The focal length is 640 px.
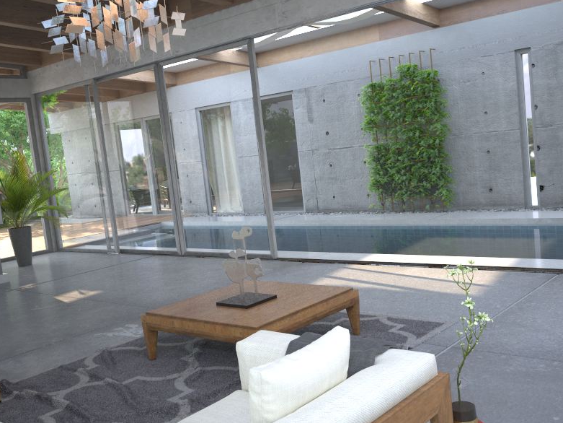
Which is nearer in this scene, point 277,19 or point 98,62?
point 277,19

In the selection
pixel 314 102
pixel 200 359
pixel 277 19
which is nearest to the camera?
pixel 200 359

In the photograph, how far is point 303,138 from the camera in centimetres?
1279

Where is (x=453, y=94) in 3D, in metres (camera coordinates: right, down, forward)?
(2.85, -1.94, 10.56)

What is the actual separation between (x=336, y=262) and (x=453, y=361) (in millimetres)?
3580

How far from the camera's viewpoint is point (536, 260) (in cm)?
631

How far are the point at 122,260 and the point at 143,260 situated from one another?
0.46 meters

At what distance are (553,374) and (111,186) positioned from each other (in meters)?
8.06

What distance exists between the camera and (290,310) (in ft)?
13.3

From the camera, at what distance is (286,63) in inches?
504

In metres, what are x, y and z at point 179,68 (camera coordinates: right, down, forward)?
(-1.39, -1.94, 8.74)

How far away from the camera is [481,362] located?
3733mm

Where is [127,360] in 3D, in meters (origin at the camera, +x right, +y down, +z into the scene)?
(-1.08, 1.05, 4.52)

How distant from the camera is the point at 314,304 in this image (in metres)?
4.15

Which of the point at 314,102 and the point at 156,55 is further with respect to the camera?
the point at 314,102

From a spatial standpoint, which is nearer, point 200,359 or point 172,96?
point 200,359

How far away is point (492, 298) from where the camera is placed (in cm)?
508

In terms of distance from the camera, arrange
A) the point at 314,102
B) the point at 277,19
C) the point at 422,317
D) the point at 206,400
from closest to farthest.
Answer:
the point at 206,400
the point at 422,317
the point at 277,19
the point at 314,102

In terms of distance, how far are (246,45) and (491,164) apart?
471cm

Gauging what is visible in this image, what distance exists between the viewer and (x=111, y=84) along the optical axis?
9.80m

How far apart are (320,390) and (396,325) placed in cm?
251

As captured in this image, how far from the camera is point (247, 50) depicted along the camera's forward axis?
25.8 ft

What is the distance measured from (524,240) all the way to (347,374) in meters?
6.03
